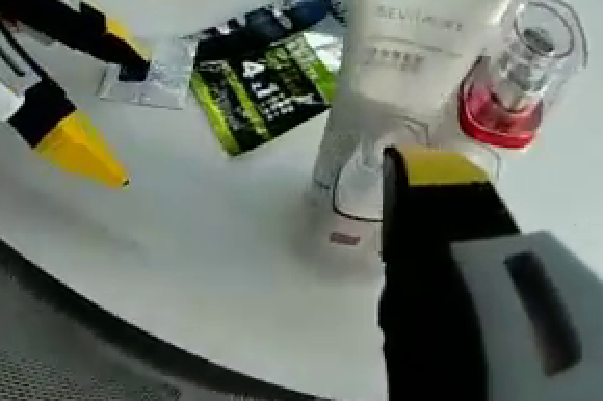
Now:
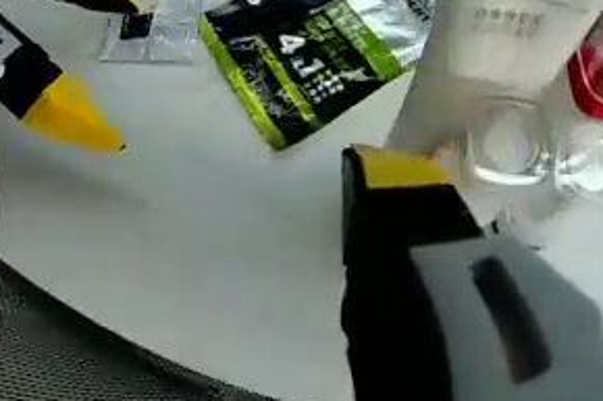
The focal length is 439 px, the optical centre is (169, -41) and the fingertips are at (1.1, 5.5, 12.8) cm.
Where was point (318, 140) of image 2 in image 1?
[267, 150]
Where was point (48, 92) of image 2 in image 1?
[62, 125]
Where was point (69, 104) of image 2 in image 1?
[81, 138]
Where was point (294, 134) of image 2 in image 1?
[247, 143]
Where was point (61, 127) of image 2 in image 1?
[72, 159]
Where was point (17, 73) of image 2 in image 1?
[35, 105]
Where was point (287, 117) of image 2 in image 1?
[244, 130]
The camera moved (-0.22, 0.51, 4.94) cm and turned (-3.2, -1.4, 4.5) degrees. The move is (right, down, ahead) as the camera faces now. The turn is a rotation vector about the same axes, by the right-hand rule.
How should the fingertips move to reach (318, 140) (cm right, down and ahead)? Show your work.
Match in image 1: (267, 150)
Lens distortion: too large to triangulate
Depth ≈ 21.1 cm
Right of the camera ≈ 8.0 cm
Down from the camera ≈ 9.7 cm
Offset = (right, down, depth) − fingertips = (8.0, 9.7, 21.1) − (1.1, 5.5, 12.8) = (6.9, 4.2, 8.3) cm
Between the fingers? no
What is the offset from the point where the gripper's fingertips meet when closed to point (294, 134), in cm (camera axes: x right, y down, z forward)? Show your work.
Match in image 1: (247, 143)
Lens distortion: too large to triangulate
Depth ≈ 21.6 cm
Right of the camera ≈ 6.7 cm
Down from the camera ≈ 9.4 cm
Offset = (right, down, depth) − fingertips = (6.7, 9.4, 21.6) − (1.1, 5.5, 12.8) = (5.6, 3.9, 8.8) cm
Between the fingers? no
